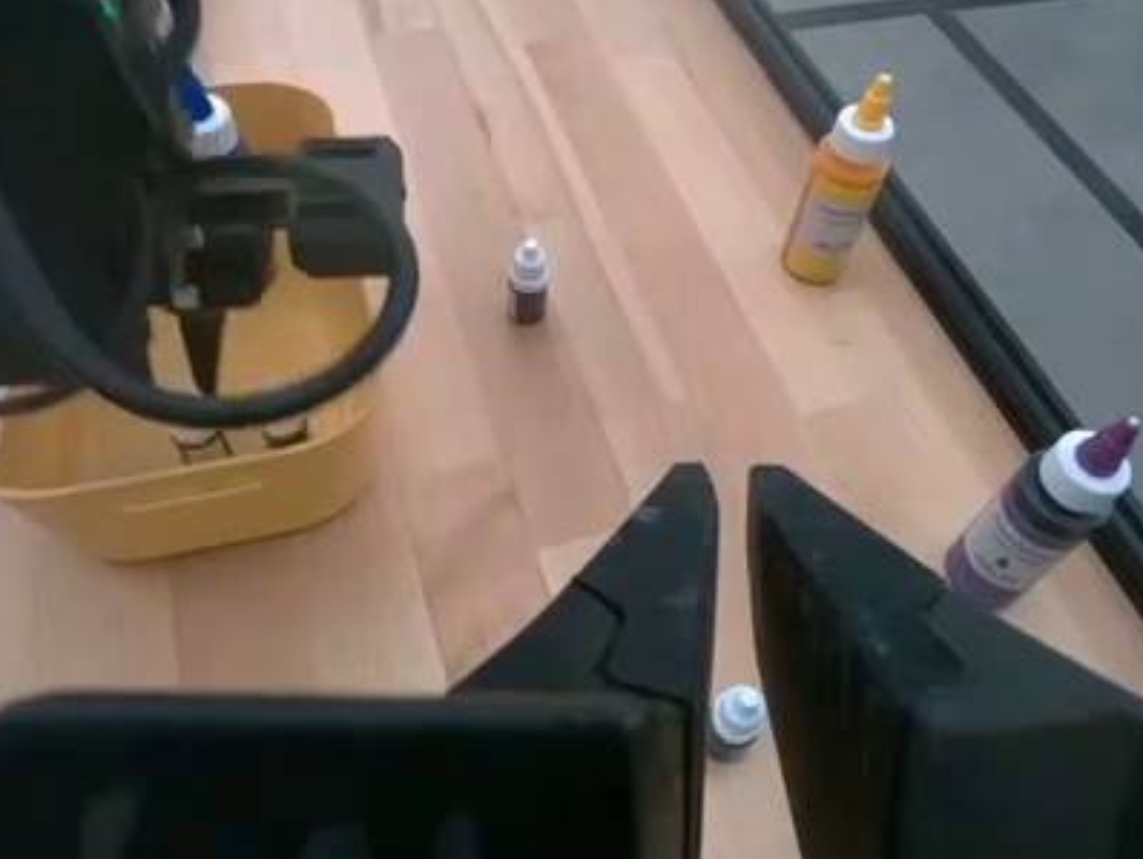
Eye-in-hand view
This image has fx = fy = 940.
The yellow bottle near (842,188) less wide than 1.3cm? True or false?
false
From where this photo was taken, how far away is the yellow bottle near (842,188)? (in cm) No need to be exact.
45cm
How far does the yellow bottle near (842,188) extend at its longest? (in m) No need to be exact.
0.11m
